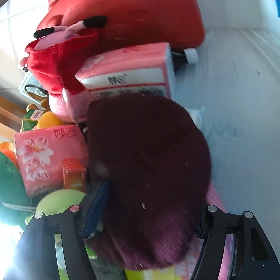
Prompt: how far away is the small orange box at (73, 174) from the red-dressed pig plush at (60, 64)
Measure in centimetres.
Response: Approx. 14.5 centimeters

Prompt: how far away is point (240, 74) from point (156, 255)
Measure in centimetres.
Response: Approx. 22.6 centimeters

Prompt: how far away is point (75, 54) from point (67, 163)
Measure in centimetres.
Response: Approx. 14.7 centimeters

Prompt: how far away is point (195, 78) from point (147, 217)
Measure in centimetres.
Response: Approx. 17.5 centimeters

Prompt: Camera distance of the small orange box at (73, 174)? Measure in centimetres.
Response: Approx. 13.5 centimeters

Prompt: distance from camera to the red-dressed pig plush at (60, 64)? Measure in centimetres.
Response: Approx. 13.4 centimeters

